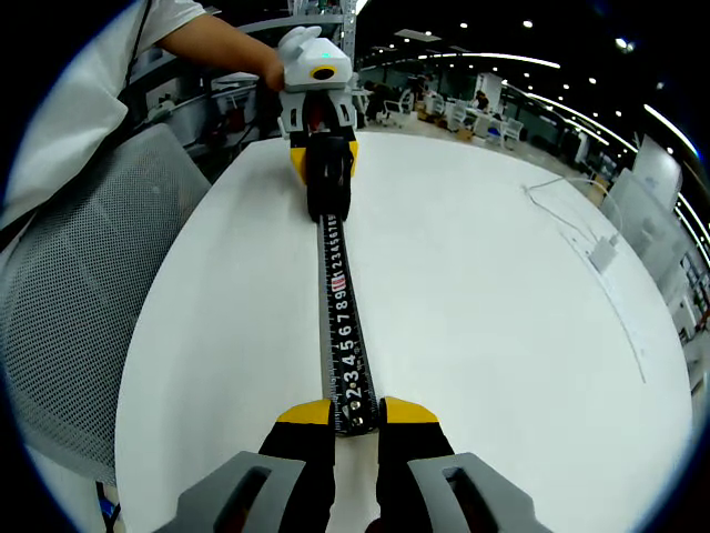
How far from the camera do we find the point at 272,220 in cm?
23.3

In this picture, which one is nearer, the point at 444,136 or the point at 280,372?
the point at 280,372

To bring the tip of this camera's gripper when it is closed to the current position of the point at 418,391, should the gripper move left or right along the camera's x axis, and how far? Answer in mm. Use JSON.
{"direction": "right", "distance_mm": 35}

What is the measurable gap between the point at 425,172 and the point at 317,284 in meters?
0.279

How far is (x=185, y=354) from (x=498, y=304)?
259mm

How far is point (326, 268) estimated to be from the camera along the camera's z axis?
18.2 centimetres

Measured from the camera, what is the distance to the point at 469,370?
0.144 meters

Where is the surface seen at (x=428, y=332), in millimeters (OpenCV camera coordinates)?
(52, 37, 163)

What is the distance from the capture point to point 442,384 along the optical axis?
0.138 meters

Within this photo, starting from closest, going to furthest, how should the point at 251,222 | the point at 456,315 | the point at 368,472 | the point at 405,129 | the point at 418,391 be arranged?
the point at 368,472 < the point at 418,391 < the point at 456,315 < the point at 251,222 < the point at 405,129

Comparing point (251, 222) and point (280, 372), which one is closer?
point (280, 372)

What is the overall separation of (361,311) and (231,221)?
180 millimetres

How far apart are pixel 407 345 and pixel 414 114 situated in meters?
4.914

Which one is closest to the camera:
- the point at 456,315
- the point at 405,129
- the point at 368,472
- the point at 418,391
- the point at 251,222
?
the point at 368,472

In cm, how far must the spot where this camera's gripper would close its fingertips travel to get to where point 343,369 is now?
1.7

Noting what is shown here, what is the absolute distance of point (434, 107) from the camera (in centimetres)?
333.8

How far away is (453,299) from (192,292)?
0.223 m

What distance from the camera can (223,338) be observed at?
14.6cm

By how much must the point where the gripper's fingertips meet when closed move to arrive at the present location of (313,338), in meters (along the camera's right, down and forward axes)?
(-0.034, -0.024, 0.029)

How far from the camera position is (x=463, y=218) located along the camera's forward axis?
26.5 centimetres

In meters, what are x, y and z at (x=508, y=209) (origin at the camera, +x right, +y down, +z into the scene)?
(0.237, -0.114, 0.302)

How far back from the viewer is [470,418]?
122 mm

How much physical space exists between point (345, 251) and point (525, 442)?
21.0 centimetres

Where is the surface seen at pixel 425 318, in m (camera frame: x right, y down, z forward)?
(0.051, 0.027, 0.171)

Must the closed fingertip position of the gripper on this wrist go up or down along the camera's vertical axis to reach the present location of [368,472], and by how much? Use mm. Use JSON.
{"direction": "down", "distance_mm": 45}

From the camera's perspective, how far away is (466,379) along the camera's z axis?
14.0cm

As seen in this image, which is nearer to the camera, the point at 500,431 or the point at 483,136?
the point at 500,431
